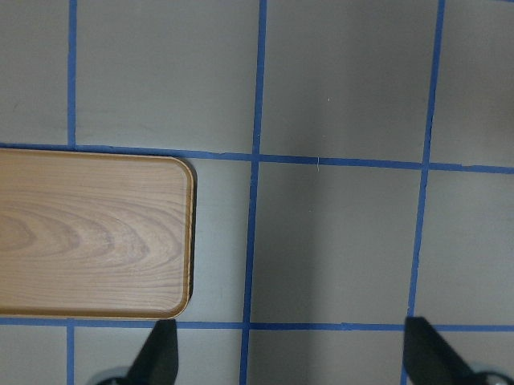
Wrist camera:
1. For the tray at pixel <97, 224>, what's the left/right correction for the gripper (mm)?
231 left
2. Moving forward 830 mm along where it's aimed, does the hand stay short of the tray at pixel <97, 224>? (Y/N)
N.
